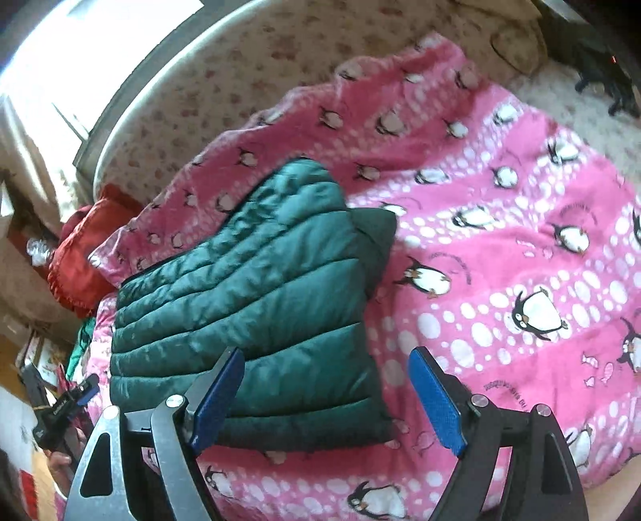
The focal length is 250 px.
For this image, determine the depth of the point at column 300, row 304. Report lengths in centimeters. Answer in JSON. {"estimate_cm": 16.6}
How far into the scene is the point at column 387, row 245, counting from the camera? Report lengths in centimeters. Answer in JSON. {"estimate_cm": 23.1}
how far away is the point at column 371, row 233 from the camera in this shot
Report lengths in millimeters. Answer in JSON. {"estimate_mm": 218}
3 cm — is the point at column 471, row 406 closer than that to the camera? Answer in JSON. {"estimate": false}
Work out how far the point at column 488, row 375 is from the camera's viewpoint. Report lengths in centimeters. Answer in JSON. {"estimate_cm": 14.9}
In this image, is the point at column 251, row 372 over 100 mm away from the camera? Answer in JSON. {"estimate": true}
